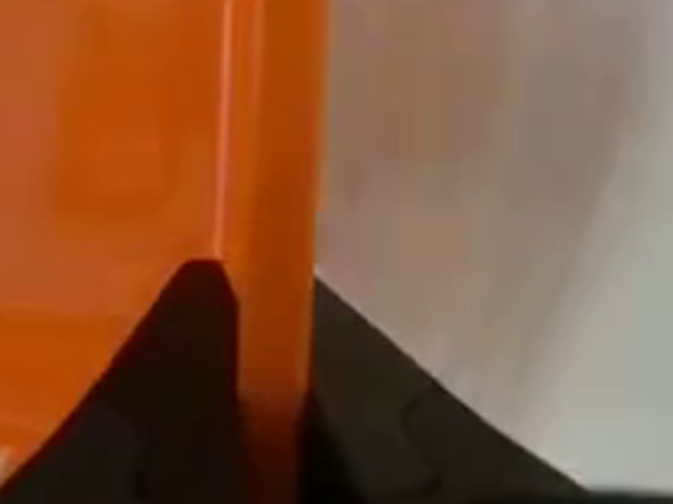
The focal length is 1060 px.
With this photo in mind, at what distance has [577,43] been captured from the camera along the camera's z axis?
0.154 meters

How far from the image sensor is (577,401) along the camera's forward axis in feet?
0.578

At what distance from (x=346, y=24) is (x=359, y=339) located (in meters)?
0.079

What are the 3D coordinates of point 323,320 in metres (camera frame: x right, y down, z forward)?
(-0.002, 0.005, 0.089)

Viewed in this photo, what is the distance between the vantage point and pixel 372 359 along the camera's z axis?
83 millimetres

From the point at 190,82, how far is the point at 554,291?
0.206 feet

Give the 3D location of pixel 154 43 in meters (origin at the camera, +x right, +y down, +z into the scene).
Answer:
(-0.027, -0.031, 0.153)

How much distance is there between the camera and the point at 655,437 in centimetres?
17.8

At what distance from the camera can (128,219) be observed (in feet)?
0.536

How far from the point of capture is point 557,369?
0.572 feet

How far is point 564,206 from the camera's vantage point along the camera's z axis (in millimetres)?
164

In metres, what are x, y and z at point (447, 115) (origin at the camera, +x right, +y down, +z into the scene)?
(0.015, -0.020, 0.159)

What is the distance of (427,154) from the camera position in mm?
162

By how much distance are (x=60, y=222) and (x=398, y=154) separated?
54 mm

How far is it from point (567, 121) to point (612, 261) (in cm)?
2.3

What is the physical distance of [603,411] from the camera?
0.579 feet
